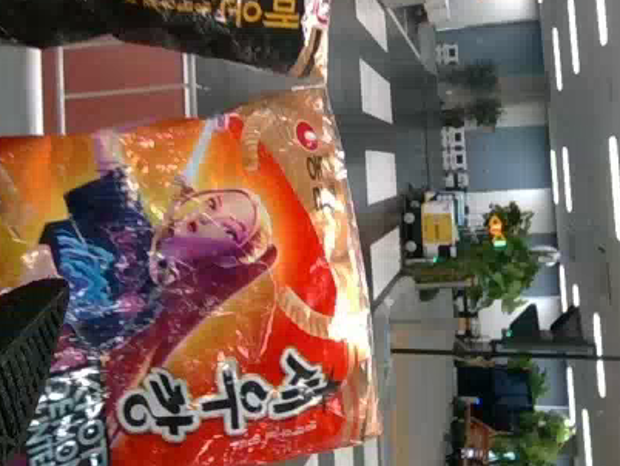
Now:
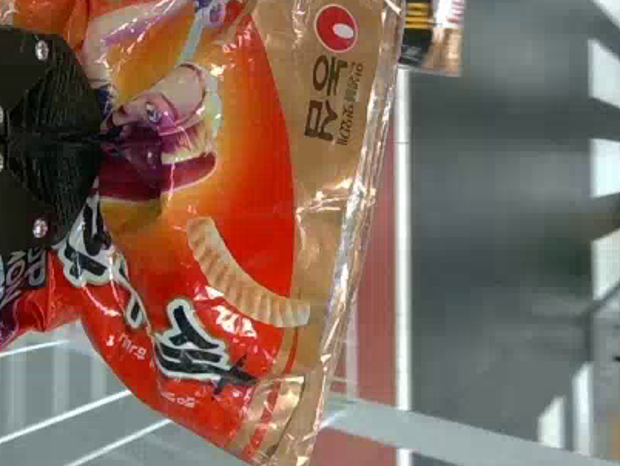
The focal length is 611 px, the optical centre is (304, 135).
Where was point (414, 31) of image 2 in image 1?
[283, 31]
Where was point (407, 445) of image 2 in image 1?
out of view
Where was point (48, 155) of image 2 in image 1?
moved
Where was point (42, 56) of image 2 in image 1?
moved
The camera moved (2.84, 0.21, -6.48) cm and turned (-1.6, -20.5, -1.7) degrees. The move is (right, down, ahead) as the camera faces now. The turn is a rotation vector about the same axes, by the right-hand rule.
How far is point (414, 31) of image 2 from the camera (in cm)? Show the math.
Match in image 1: (283, 31)
Lens distortion: small
With the camera's turn undone = (283, 31) rotated by (1.6, 20.5, 1.7) degrees = (513, 10)
Parallax in x = 513 - 414 = 99 px
Pixels from centre = 513 - 304 = 209 px
Depth = (focal length * move right - pixels from centre * move ahead) / parallax = (611 * 2.84 - 209 * (-6.48)) / 99 = (1735.24 - (-1354.32)) / 99 = 3089.56 / 99 = 31.2 cm
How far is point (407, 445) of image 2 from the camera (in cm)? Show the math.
Match in image 1: out of view, so can't triangulate
Depth ≈ 32.8 cm
